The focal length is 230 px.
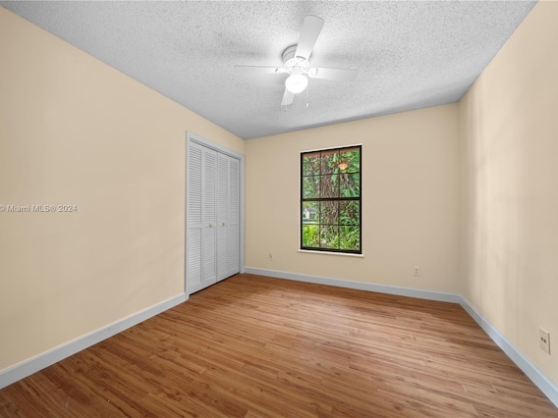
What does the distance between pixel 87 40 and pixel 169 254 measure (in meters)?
2.17

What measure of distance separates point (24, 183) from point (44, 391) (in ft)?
4.68

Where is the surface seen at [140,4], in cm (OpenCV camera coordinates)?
(-94, -139, 150)

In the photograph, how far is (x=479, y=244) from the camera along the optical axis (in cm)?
256

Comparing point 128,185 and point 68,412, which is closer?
point 68,412

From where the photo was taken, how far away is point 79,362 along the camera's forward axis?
5.62 ft

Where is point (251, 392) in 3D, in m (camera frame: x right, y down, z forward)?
(-0.19, 1.22, 1.51)

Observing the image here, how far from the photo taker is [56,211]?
1726mm

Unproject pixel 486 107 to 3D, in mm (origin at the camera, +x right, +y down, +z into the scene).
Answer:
(1996, -987, 2371)

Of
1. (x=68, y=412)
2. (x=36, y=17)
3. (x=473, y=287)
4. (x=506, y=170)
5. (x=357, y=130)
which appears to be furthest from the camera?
(x=357, y=130)

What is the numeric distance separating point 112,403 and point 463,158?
13.4 ft

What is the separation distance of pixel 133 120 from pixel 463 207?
156 inches

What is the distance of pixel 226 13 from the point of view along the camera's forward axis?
5.23 ft

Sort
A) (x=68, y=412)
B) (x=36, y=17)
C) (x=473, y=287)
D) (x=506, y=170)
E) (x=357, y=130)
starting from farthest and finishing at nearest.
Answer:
(x=357, y=130) > (x=473, y=287) > (x=506, y=170) > (x=36, y=17) > (x=68, y=412)

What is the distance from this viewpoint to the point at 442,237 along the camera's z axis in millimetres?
3160

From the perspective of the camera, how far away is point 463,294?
300 cm

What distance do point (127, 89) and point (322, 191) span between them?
294 cm

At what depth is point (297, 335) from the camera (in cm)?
223

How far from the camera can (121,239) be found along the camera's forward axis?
2195 millimetres

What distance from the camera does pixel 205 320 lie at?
246cm

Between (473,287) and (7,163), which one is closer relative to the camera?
(7,163)

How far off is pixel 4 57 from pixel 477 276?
14.8ft

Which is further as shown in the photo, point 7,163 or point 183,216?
point 183,216
